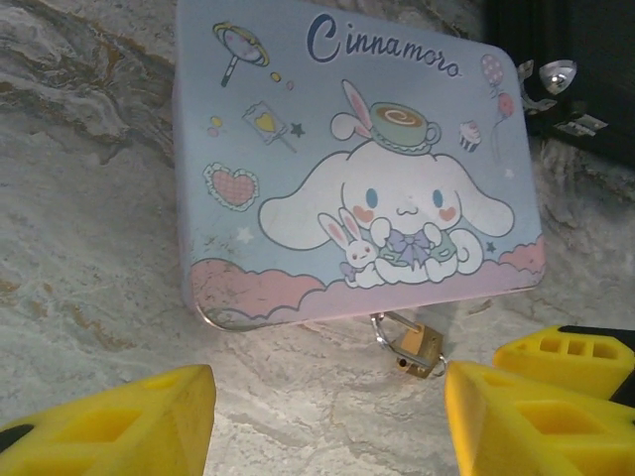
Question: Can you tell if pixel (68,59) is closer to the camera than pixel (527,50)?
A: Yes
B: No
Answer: A

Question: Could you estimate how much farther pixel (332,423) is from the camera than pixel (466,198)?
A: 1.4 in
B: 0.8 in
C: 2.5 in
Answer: A

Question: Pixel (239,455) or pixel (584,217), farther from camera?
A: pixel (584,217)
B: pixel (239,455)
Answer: A

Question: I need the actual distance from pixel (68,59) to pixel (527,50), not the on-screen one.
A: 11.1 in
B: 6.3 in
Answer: A

